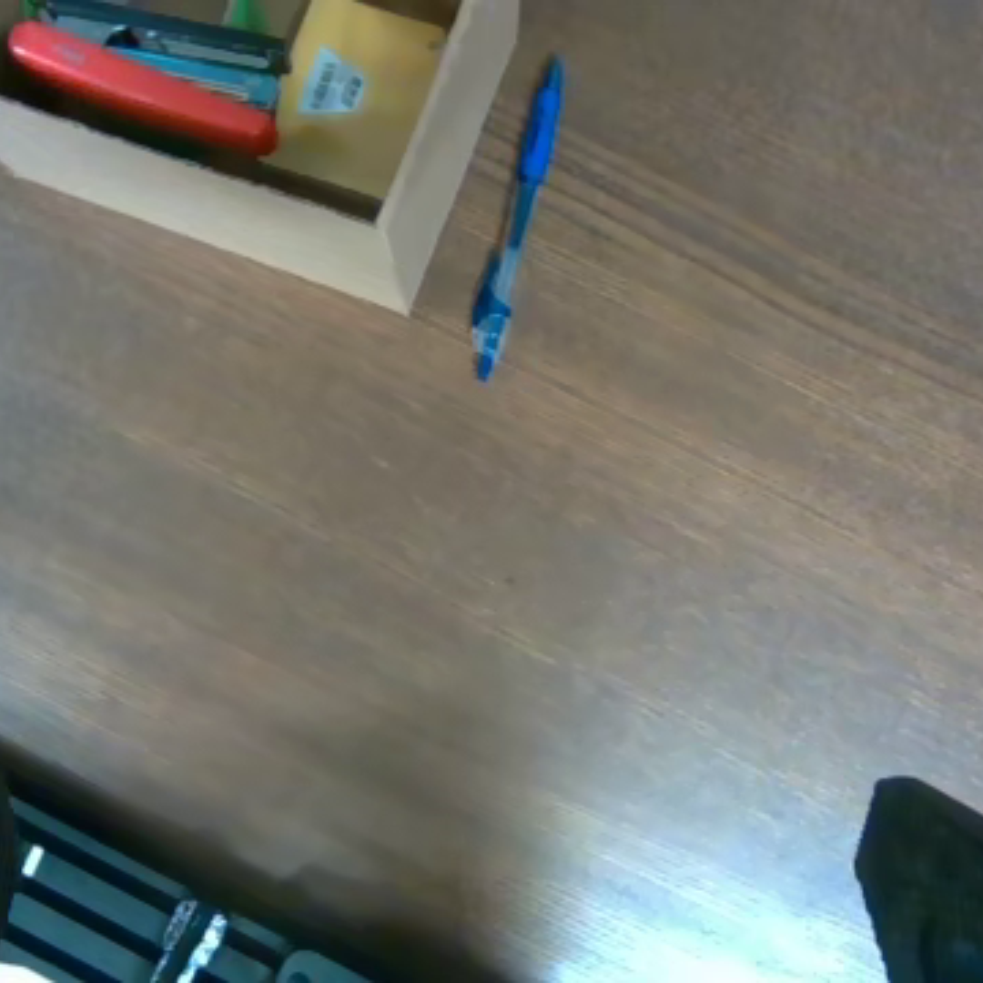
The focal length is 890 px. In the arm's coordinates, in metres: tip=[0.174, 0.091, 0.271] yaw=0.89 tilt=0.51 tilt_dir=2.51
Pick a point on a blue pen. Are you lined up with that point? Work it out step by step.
Blue pen: pixel (544, 113)
Spot straight below the gripper: (466, 624)
Error right in the picture ≈ 0.034 m
Error up in the picture ≈ 0.220 m
Picture right, in the arm's axes = (cos(yaw), sin(yaw)) = (cos(0.89), sin(0.89)) = (0.629, 0.777)
Picture up, in the arm's axes = (-sin(yaw), cos(yaw)) = (-0.777, 0.629)
Move = error right × picture right + error up × picture up = 0.034 × (0.629, 0.777) + 0.220 × (-0.777, 0.629) = (-0.150, 0.165) m
Target = tip + move = (0.174, 0.091) + (-0.150, 0.165) = (0.024, 0.256) m
Length of the move = √((-0.150)² + 0.165²) = 0.223 m
Lined up (within 0.02 m)? 0.223 ≥ 0.02, so no
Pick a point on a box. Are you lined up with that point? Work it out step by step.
Box: pixel (350, 236)
Spot straight below the gripper: (466, 624)
Error right in the picture ≈ -0.040 m
Error up in the picture ≈ 0.139 m
Picture right, in the arm's axes = (cos(yaw), sin(yaw)) = (cos(0.89), sin(0.89)) = (0.629, 0.777)
Picture up, in the arm's axes = (-sin(yaw), cos(yaw)) = (-0.777, 0.629)
Move = error right × picture right + error up × picture up = -0.040 × (0.629, 0.777) + 0.139 × (-0.777, 0.629) = (-0.133, 0.056) m
Target = tip + move = (0.174, 0.091) + (-0.133, 0.056) = (0.041, 0.147) m
Length of the move = √((-0.133)² + 0.056²) = 0.144 m
Lined up (within 0.02 m)? 0.144 ≥ 0.02, so no
